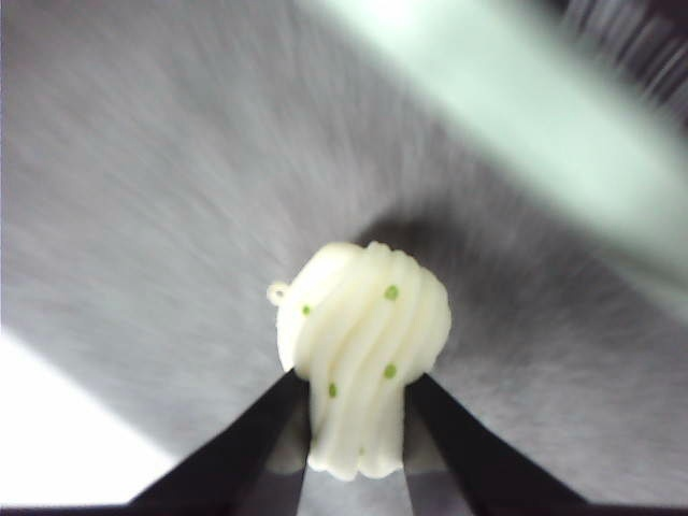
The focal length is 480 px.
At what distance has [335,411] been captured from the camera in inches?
3.97

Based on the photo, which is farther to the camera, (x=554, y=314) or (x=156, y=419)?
(x=156, y=419)

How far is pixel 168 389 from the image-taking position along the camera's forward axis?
0.539 ft

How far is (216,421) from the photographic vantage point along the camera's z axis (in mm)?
164

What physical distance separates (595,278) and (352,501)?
4.17 inches

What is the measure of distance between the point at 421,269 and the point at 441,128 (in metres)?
0.045

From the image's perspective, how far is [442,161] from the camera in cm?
13.9

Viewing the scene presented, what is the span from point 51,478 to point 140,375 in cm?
5.7

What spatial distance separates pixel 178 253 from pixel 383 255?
75 mm

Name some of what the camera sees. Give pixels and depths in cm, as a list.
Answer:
- ridged bun (364, 367): 10.2 cm

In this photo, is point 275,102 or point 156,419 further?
point 156,419

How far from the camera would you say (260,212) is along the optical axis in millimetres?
149

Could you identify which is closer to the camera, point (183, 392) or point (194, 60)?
point (194, 60)

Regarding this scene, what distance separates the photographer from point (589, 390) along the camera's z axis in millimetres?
147

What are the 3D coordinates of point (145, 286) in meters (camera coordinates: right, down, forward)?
(-0.067, 0.010, 0.158)

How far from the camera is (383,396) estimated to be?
0.334ft

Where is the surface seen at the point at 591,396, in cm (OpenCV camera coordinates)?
(7.2, 4.2, 14.7)

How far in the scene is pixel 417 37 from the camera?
0.436 feet
